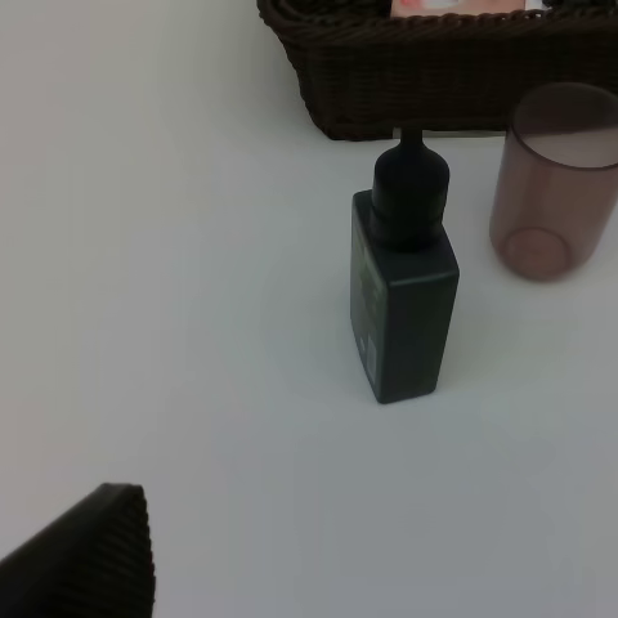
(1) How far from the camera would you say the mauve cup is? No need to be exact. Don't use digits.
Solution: four hundred fifteen millimetres
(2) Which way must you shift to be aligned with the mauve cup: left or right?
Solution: right
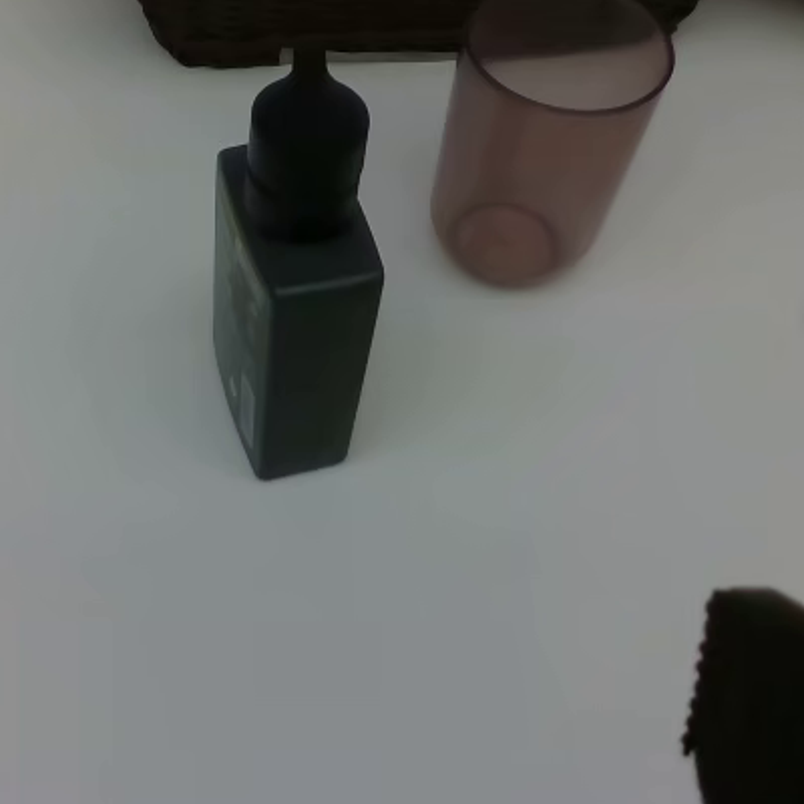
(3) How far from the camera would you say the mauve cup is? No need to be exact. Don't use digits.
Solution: four hundred thirteen millimetres
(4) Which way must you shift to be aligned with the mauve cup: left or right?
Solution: right
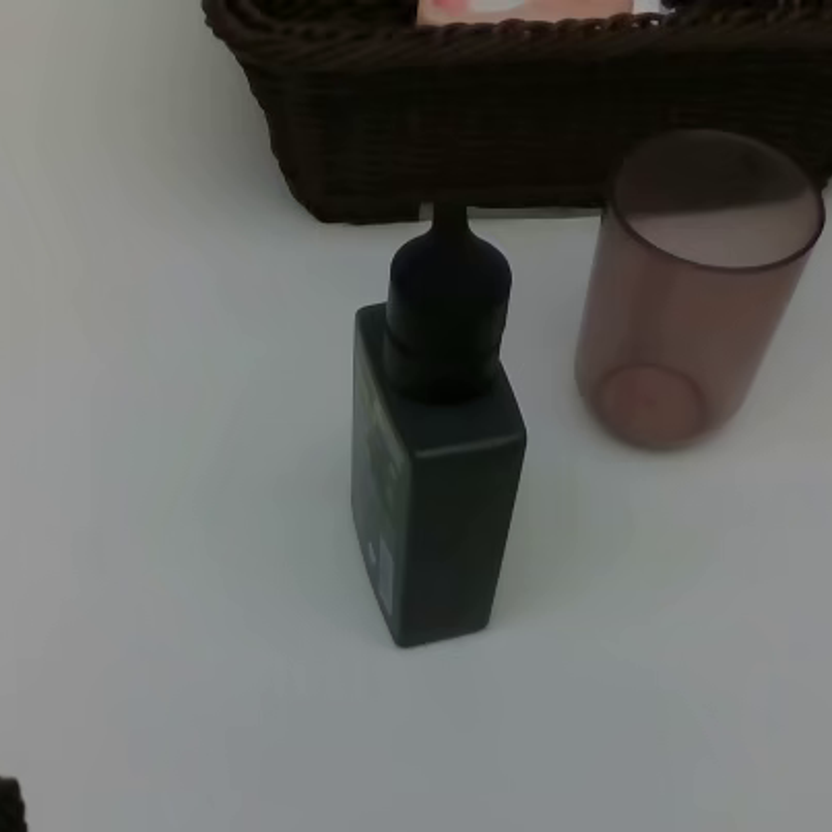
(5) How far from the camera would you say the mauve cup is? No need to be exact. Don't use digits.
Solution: four hundred fourteen millimetres
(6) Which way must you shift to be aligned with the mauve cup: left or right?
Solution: right
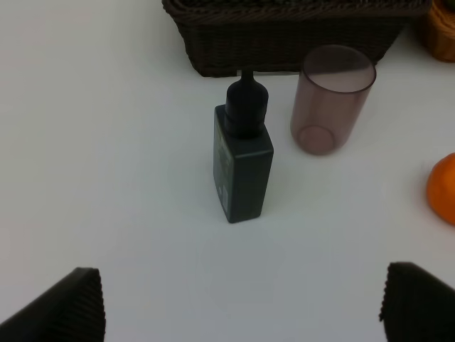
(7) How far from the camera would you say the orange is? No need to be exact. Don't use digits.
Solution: four hundred four millimetres
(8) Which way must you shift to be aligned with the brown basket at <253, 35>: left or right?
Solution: right
